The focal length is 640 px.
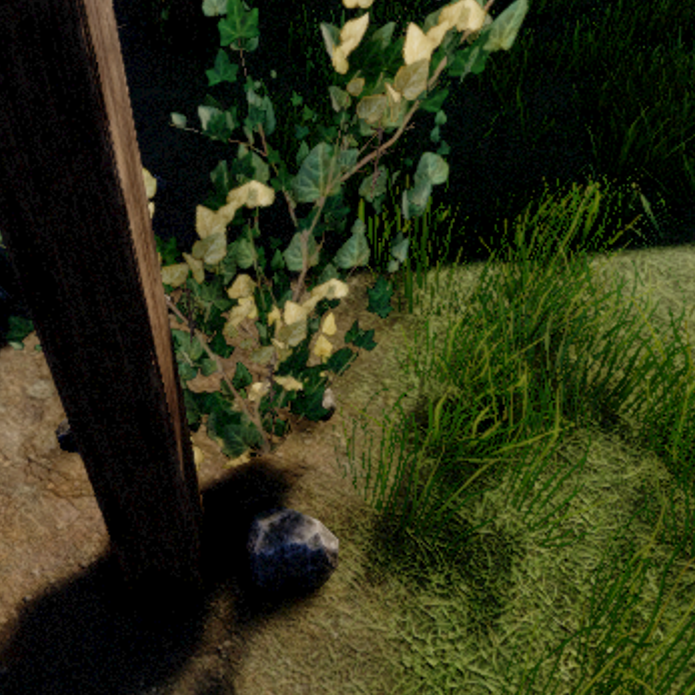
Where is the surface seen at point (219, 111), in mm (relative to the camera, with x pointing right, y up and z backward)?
(-367, 661, -1774)

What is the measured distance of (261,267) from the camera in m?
2.13

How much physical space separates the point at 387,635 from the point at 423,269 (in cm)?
218

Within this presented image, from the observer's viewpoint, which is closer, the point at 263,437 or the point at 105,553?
the point at 105,553

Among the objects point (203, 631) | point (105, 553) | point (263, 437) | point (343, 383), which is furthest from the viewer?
point (343, 383)

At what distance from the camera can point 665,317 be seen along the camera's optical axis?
3489 millimetres

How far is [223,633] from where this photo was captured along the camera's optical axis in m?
2.06

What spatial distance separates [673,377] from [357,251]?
1.77 metres

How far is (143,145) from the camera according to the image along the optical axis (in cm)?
499

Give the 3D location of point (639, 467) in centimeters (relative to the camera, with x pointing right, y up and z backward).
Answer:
(114, -48, -272)

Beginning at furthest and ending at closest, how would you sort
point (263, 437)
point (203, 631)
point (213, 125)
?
point (263, 437) > point (203, 631) > point (213, 125)

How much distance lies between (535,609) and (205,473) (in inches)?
51.1

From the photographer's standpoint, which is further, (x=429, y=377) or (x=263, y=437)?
(x=429, y=377)

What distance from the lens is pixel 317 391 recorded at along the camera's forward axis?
2538 mm

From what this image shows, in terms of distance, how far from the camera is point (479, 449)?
2586 millimetres

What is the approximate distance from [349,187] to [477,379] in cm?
194

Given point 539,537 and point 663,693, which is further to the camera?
point 539,537

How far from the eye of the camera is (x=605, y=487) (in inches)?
104

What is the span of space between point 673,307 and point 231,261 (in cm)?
252

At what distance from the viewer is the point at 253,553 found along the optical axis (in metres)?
2.17

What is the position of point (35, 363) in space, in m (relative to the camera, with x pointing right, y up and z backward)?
(-1.53, -0.08, -2.96)

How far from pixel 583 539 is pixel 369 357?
1.22m

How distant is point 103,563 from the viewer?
86.5 inches
